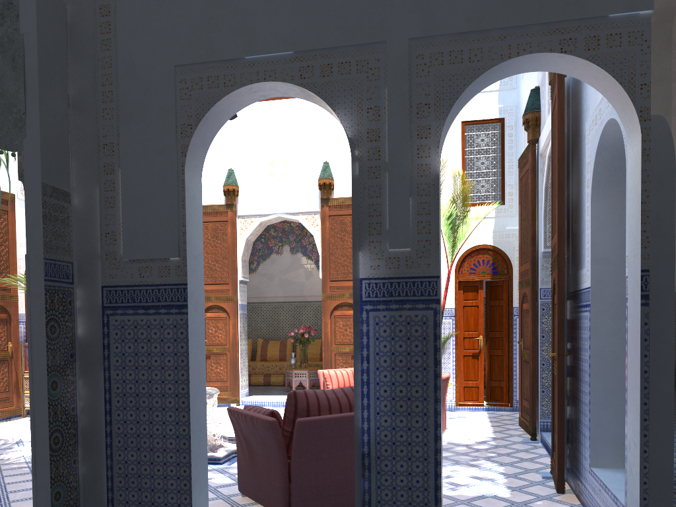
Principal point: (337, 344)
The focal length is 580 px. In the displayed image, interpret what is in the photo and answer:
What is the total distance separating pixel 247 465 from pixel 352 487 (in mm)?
631

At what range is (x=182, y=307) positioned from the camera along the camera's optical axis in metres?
2.40

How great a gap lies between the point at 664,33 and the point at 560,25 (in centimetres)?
796

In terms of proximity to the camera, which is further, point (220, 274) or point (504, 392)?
point (220, 274)

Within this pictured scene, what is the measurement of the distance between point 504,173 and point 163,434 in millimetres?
5375

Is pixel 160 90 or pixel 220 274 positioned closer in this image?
pixel 160 90

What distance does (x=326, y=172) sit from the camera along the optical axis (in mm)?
6849

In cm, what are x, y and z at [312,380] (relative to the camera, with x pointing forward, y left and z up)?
(793, 35, -49)

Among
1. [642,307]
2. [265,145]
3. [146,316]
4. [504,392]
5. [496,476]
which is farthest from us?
[265,145]

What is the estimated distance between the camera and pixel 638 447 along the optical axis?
6.34 ft

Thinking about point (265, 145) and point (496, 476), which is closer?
point (496, 476)

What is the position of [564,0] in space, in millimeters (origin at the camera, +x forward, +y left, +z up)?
(2043, -801, 1217)

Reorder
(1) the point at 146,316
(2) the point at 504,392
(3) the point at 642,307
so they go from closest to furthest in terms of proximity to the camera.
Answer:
(3) the point at 642,307, (1) the point at 146,316, (2) the point at 504,392

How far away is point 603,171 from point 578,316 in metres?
0.80

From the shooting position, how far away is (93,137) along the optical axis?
247cm

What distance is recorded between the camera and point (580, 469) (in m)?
3.23

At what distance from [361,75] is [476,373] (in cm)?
493

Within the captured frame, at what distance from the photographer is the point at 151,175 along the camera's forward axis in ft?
7.87

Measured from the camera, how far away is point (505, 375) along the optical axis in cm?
665

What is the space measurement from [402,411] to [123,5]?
79.6 inches

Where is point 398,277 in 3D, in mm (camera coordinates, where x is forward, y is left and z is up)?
(2207, -231, 257)

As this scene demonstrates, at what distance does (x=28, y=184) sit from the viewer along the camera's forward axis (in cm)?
220

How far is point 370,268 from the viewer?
7.31ft
